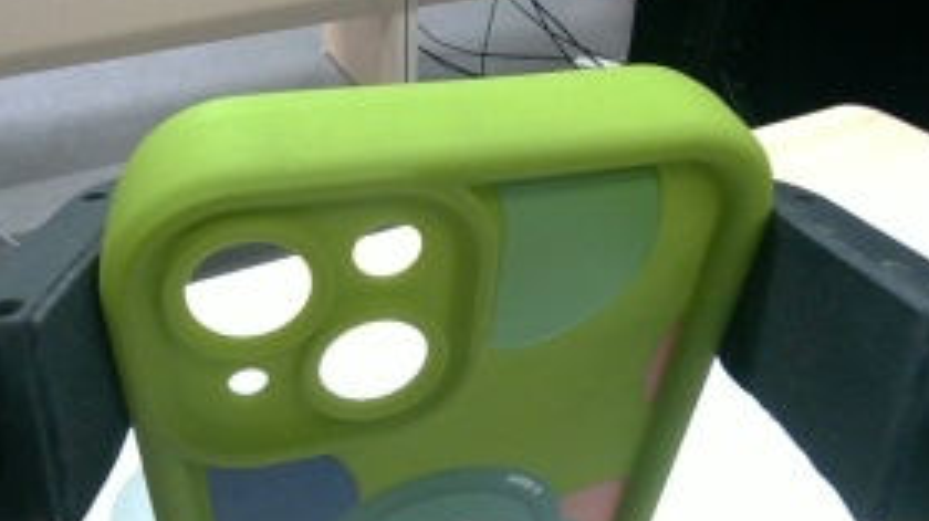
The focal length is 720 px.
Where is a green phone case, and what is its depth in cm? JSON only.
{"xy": [419, 403], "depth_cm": 8.9}
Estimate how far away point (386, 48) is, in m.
1.85
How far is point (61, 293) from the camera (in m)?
0.07
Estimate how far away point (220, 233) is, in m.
0.07
